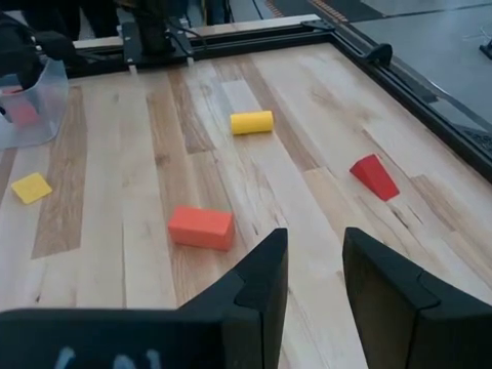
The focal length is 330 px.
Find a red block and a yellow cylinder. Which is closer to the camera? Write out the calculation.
Red block: at (368, 170), depth ≈ 41.6 cm
Yellow cylinder: at (247, 122), depth ≈ 47.9 cm
Comparison: 41.6 < 47.9
Closer: red block
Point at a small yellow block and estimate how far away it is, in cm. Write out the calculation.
Location: (31, 188)
Endpoints: (25, 176), (37, 199)
Size in the image = √((37 − 25)² + (199 − 176)²) = 26 px
Real size ≈ 3.2 cm
Distance from the camera = focal length × real size ÷ size in the image = 330 × 3.2 ÷ 26 = 40.6 cm
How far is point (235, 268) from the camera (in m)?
0.077
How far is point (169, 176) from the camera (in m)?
0.427
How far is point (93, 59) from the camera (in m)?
0.611
